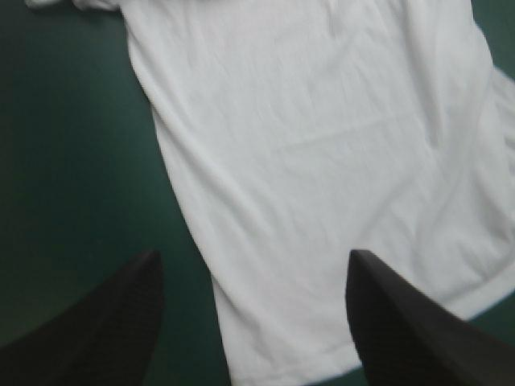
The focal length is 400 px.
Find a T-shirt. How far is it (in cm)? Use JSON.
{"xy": [321, 160], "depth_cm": 36.4}
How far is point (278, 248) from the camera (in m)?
0.34
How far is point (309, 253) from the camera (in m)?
0.34
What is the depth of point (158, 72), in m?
0.37
